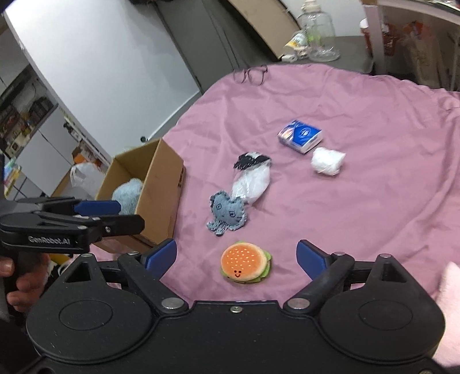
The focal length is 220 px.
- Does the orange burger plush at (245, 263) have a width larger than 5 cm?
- yes
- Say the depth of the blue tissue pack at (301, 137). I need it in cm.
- Roughly 35.1 cm from the viewpoint.
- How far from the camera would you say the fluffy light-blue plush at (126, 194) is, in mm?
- Approximately 366 mm.
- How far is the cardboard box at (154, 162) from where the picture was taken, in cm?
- Somewhere near 35.1 cm.
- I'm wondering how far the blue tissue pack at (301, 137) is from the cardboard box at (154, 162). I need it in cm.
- Looks like 25.8 cm.
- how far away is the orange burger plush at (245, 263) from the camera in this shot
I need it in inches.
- 9.8 in, roughly.
